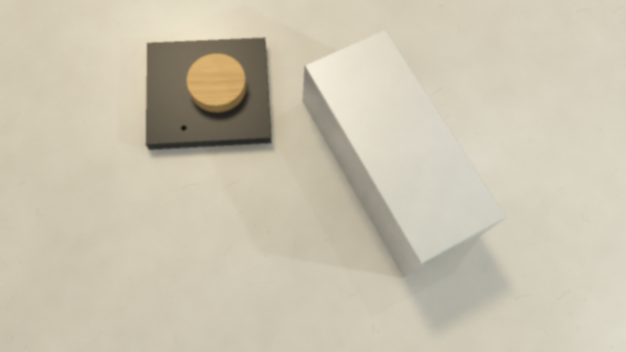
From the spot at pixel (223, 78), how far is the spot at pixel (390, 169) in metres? 0.162
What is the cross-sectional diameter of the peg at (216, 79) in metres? 0.048
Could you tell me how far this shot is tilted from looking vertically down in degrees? 19
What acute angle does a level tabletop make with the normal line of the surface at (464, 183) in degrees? 90
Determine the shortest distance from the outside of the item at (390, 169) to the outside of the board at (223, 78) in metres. 0.028
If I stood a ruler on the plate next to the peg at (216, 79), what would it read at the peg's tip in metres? 0.013
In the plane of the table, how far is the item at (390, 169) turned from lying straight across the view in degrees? 62
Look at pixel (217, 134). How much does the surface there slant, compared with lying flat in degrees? 0
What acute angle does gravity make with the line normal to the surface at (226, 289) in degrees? 0
